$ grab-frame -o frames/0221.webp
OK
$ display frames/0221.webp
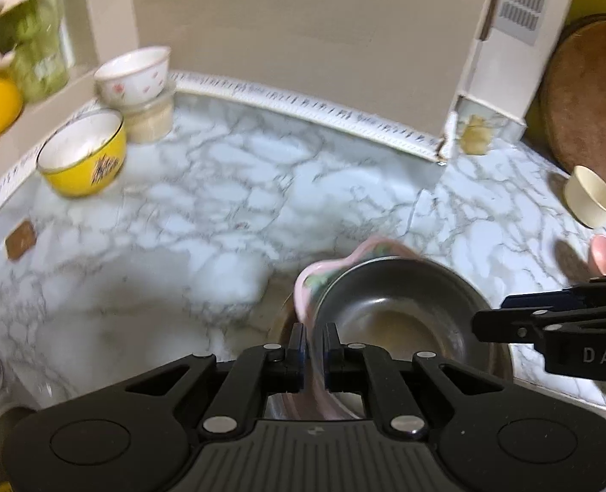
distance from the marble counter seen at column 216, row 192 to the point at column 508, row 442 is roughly 36.5 centimetres
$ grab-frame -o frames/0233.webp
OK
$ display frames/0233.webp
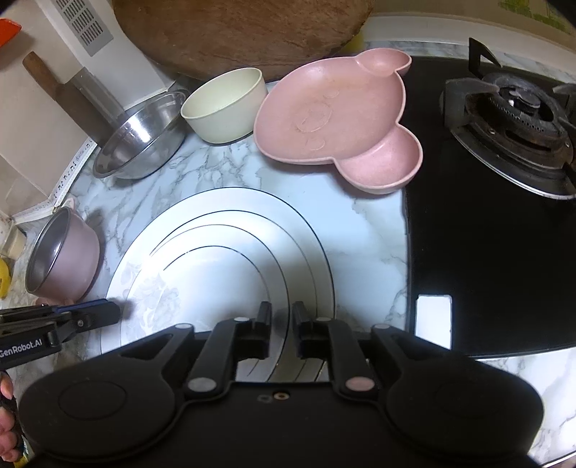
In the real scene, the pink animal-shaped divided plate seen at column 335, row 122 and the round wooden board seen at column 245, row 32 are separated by 20.2 centimetres, point to point.
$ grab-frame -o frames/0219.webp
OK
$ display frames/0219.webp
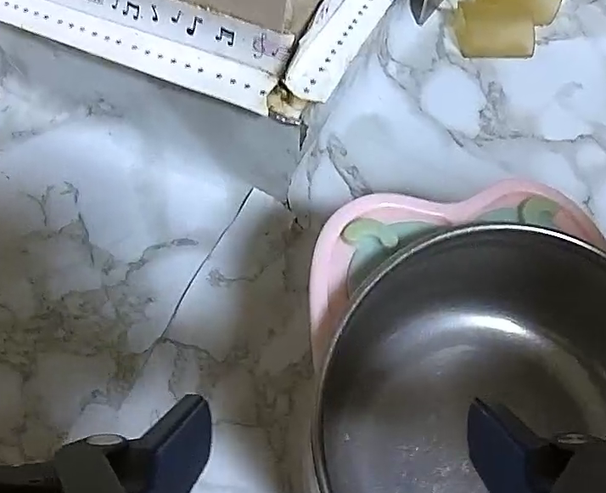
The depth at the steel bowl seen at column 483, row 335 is 17.5 centimetres.
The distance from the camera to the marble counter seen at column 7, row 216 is 25.0 centimetres.
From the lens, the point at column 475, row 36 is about 32.6 centimetres away.
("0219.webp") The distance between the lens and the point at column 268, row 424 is 21.9 centimetres.
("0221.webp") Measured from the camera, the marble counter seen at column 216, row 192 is 36.4 centimetres away.
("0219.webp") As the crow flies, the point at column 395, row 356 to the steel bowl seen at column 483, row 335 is 2.8 centimetres.
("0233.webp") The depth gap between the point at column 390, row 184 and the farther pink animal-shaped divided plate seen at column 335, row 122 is 8.7 centimetres.
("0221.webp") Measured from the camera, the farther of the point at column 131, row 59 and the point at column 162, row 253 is the point at column 131, row 59.
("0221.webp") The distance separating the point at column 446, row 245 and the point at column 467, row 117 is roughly 31.4 centimetres.
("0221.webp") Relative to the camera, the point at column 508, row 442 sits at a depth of 4.4 centimetres.
